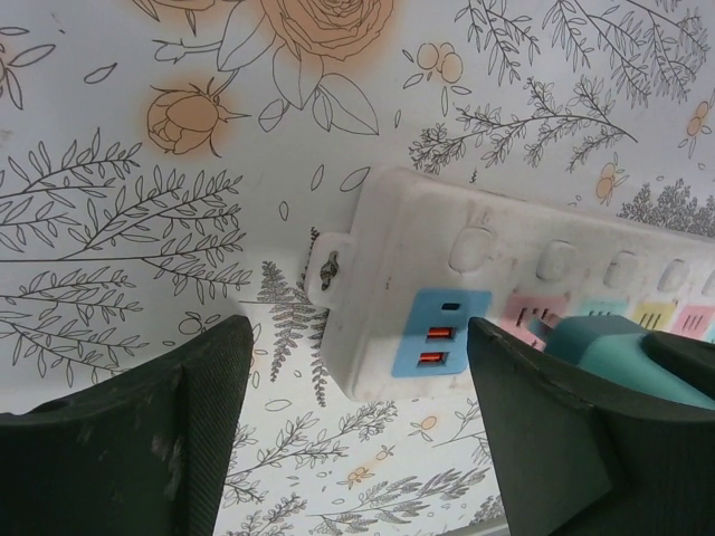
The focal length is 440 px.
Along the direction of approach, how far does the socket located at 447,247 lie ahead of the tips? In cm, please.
Along where the gripper points, the separation between its tips and the socket located at 447,247 is 1.2 centimetres.
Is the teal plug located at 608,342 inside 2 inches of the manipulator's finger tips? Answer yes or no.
No.
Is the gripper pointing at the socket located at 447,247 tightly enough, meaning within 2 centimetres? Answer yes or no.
No.
